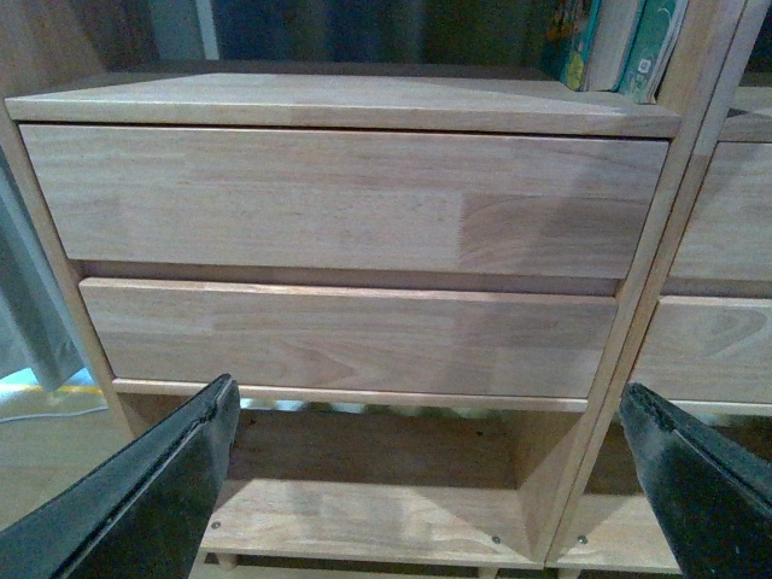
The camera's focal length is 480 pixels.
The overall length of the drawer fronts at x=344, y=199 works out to 54.3 cm.
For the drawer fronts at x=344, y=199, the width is 12.8 cm.
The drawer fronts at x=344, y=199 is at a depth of 42.4 cm.
